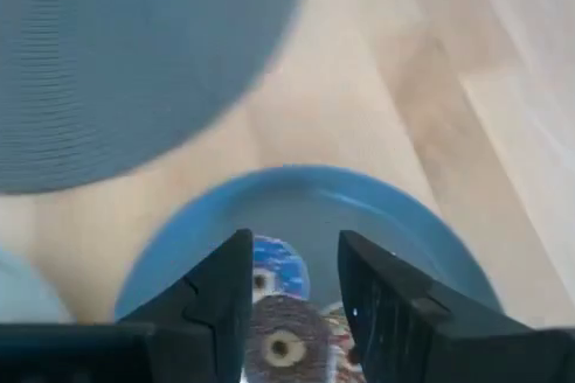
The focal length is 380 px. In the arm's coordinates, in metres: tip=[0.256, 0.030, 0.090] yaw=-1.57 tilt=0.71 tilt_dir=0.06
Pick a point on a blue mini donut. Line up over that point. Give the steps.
Blue mini donut: pixel (276, 266)
Where the gripper would land: (294, 285)
Gap right in the picture ≈ -0.009 m
Gap up in the picture ≈ 0.010 m
Picture right, in the arm's axes = (cos(yaw), sin(yaw)) = (cos(-1.57), sin(-1.57)) = (0.001, -1.000)
Picture up, in the arm's axes = (-sin(yaw), cos(yaw)) = (1.000, 0.001)
Move = gap right × picture right + gap up × picture up = -0.009 × (0.001, -1.000) + 0.010 × (1.000, 0.001) = (0.010, 0.009) m
New position = tip + move = (0.256, 0.030) + (0.010, 0.009) = (0.266, 0.039) m
Distance to move = √(0.010² + 0.009²) = 0.013 m
Lined up before moving (within 0.02 m)? 0.013 < 0.02, so yes
